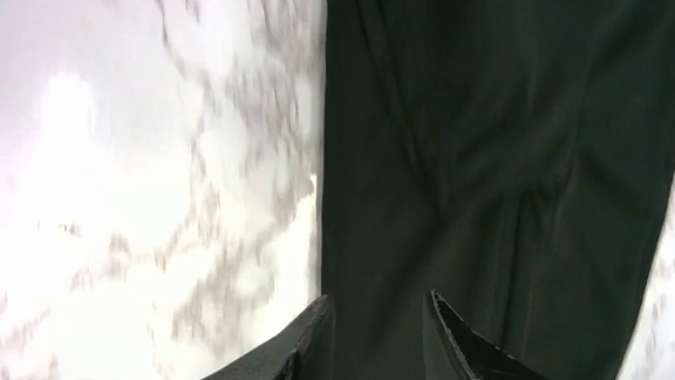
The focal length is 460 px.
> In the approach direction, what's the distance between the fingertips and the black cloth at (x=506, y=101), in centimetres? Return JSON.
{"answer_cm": 11.9}
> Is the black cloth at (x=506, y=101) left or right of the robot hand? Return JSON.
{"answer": "right"}
